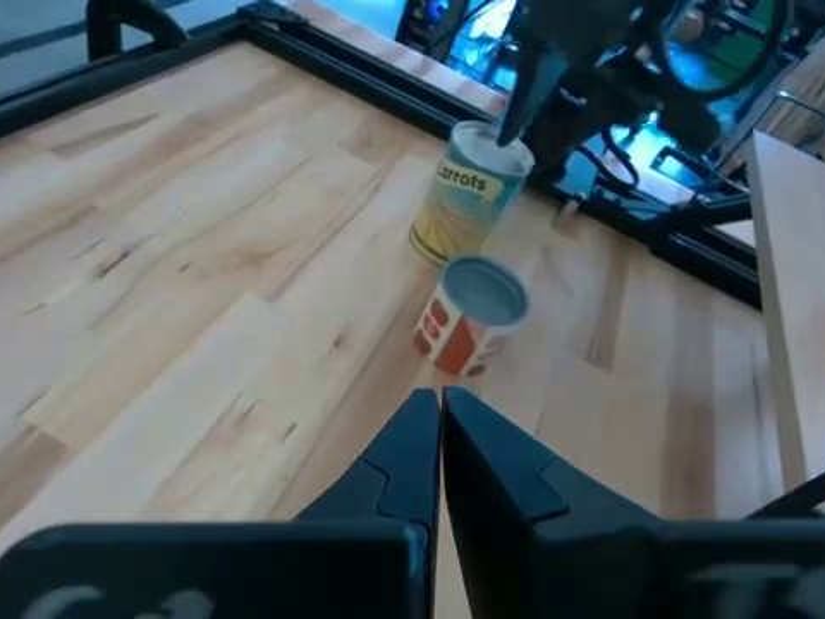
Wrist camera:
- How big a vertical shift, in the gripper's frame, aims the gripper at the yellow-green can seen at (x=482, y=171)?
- 1.6 cm up
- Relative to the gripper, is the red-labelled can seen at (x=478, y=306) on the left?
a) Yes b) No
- b
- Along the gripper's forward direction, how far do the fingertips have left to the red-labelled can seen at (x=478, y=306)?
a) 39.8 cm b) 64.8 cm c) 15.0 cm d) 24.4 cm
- d
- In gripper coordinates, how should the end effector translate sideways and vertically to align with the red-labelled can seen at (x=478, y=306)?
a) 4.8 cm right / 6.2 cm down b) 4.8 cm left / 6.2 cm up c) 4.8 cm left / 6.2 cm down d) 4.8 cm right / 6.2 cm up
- a
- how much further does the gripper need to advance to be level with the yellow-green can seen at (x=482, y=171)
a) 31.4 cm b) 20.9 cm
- a
